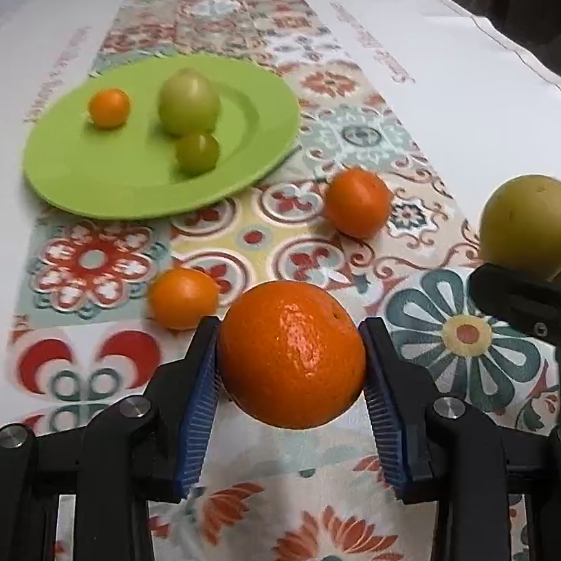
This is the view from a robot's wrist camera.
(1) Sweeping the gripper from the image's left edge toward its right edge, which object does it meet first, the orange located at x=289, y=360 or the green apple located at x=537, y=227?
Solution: The orange.
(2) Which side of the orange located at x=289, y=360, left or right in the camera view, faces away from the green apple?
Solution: Left.
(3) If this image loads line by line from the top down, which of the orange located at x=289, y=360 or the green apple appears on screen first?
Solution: The green apple.
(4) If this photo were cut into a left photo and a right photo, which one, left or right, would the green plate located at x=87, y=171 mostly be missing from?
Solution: Right.
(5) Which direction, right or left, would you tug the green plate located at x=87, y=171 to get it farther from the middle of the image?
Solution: Left.
